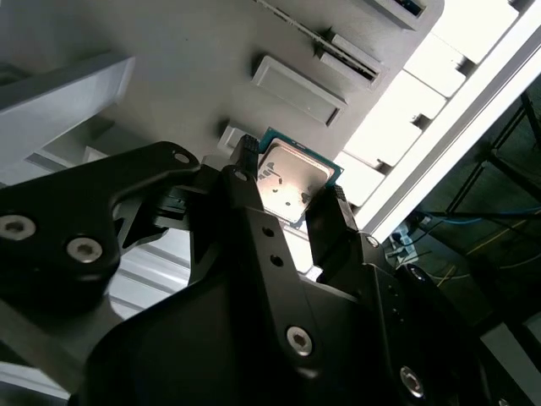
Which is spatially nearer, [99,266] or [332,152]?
[99,266]

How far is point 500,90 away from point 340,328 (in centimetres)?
21.0

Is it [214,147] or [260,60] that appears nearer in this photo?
[260,60]

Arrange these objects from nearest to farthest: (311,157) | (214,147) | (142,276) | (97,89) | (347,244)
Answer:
1. (347,244)
2. (311,157)
3. (97,89)
4. (214,147)
5. (142,276)

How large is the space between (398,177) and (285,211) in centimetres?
12.8

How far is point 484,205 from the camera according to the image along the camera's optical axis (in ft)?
3.939

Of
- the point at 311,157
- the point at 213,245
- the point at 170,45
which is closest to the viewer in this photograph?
the point at 213,245

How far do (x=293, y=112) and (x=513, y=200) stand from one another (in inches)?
51.17

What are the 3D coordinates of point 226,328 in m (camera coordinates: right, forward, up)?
(-0.009, 0.068, -0.026)

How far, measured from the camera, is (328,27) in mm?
189

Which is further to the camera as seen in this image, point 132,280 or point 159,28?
point 132,280

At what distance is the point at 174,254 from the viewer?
0.951 feet

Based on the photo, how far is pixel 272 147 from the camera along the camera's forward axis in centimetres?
13.9

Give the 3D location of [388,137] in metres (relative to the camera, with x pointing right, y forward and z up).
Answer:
(0.082, 0.230, 0.044)

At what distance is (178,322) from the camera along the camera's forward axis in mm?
64

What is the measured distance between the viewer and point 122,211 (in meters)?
0.087

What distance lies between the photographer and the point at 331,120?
0.677 ft

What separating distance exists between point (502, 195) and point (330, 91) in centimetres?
126.0

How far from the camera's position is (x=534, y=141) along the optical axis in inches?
42.48

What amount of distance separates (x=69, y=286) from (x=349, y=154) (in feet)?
0.682

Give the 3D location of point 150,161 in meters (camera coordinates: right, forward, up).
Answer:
(-0.035, 0.099, 0.012)

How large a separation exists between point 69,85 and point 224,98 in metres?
0.090

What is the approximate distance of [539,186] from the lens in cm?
115.4
